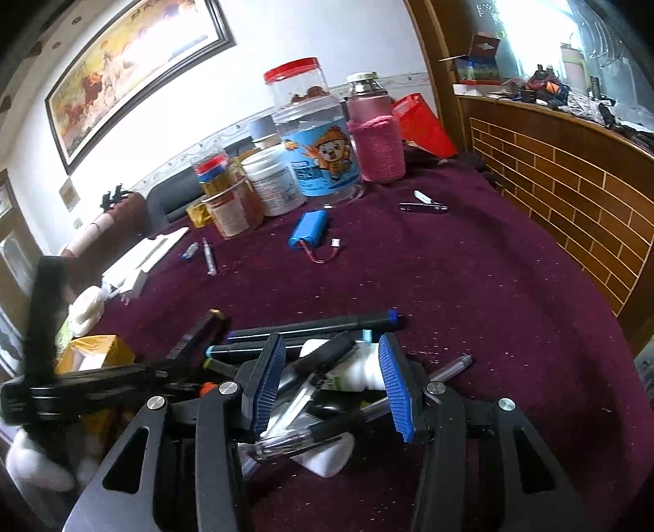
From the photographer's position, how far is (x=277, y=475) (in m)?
0.12

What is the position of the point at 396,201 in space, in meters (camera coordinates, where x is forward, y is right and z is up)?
(0.326, 0.094, 0.104)

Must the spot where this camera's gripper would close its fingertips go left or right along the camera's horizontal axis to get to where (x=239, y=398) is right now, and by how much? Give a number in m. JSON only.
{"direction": "left", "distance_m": 0.030}

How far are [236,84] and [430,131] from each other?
1.22 metres

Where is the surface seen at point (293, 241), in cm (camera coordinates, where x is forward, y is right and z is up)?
(30.6, -4.3, 4.4)

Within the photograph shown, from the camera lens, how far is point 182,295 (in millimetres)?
321

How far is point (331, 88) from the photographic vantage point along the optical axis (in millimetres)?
1261

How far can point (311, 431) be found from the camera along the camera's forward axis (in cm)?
10.7

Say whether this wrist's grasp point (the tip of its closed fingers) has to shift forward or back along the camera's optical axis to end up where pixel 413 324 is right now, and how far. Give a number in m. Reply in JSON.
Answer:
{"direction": "forward", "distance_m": 0.054}

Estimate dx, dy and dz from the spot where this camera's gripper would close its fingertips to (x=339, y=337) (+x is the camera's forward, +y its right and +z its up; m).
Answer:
(0.023, 0.006, 0.000)

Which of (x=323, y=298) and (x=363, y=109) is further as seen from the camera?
(x=363, y=109)

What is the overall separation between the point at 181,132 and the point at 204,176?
1519mm

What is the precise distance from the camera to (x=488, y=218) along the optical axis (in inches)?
9.22

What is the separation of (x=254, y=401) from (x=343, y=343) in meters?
0.08

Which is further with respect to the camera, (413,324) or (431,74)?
(431,74)

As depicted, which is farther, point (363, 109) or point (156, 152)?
point (156, 152)

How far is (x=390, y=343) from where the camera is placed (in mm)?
107

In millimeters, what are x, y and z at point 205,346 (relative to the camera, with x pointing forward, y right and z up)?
(223, -123, -69)

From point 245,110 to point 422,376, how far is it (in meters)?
1.75

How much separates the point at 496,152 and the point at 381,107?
832 millimetres

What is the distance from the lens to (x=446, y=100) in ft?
3.40

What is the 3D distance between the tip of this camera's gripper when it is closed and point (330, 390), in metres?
0.04

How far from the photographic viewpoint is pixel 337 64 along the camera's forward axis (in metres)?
1.15

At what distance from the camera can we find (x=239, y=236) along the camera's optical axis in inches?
15.53

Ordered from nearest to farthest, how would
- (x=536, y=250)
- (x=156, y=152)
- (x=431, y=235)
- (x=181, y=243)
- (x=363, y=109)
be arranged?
(x=536, y=250)
(x=431, y=235)
(x=363, y=109)
(x=181, y=243)
(x=156, y=152)

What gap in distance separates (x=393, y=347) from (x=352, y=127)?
337 mm

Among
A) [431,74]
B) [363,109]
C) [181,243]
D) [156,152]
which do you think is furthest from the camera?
[156,152]
